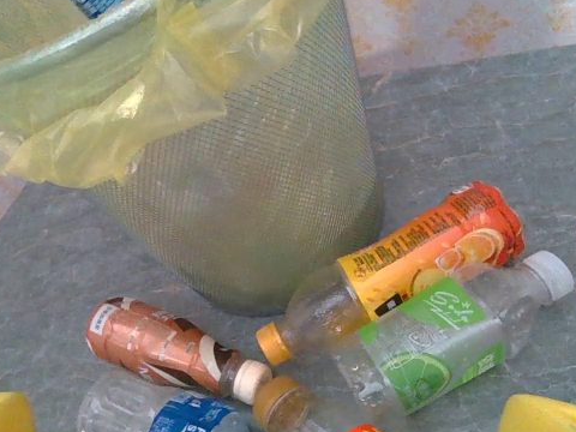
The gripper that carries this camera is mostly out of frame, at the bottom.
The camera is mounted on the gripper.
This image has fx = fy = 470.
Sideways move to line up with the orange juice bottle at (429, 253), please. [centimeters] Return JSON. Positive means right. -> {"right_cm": 11.3}
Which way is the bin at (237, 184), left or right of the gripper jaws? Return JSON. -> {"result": "left"}
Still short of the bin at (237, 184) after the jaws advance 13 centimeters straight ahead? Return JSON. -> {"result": true}
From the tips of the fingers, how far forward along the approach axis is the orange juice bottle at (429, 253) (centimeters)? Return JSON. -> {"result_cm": 22.0}
